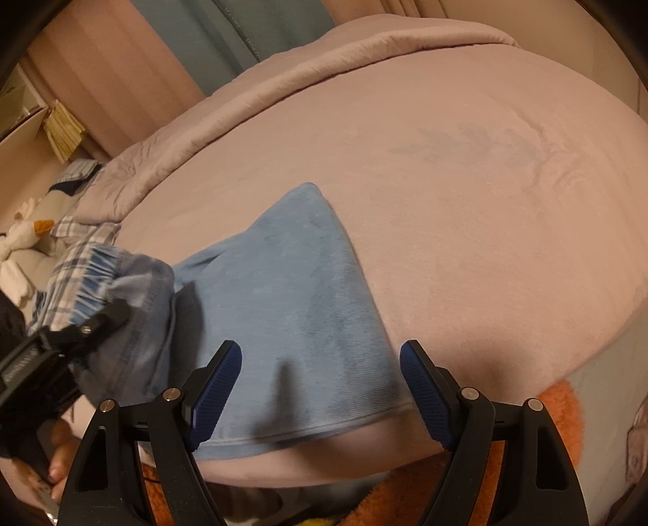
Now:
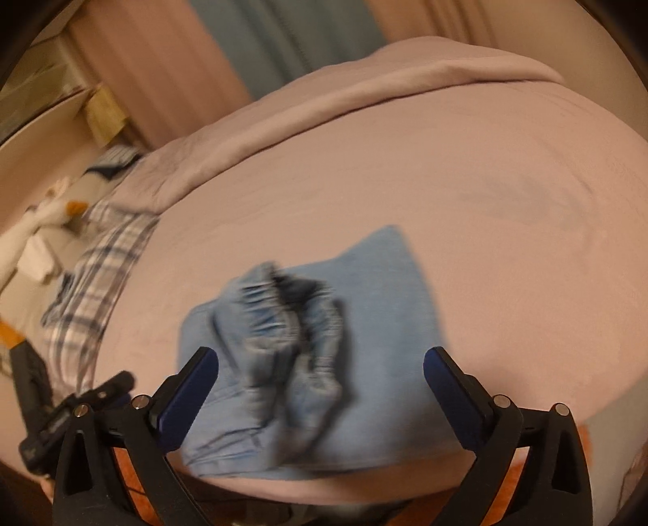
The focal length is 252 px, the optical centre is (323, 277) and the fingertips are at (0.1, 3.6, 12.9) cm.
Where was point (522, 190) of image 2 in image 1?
[461, 136]
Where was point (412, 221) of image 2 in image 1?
[339, 179]
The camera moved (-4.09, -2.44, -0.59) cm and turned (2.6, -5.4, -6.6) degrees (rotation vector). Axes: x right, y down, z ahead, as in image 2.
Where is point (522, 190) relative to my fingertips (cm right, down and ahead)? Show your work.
Same point in image 1: (461, 136)
Lens distortion: too large to triangulate
Depth: about 19.7 cm
Right of the camera: about 21.7 cm
Down from the camera: about -9.5 cm
From the fingertips = (right, down, depth) - fingertips = (21.7, -9.5, 19.7) - (0.1, 3.6, 12.9) = (21.6, -13.1, 6.8) cm
Would the fingertips close on that exact spot? no
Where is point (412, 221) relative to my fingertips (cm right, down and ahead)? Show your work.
Same point in image 1: (339, 179)
Lens distortion: too large to triangulate
Depth: about 24.5 cm
Right of the camera: about 9.3 cm
Down from the camera: about -5.9 cm
From the fingertips = (right, down, depth) - fingertips = (9.3, -5.9, 24.5) - (0.1, 3.6, 12.9) = (9.2, -9.5, 11.6) cm
Would the fingertips close on that exact spot? no
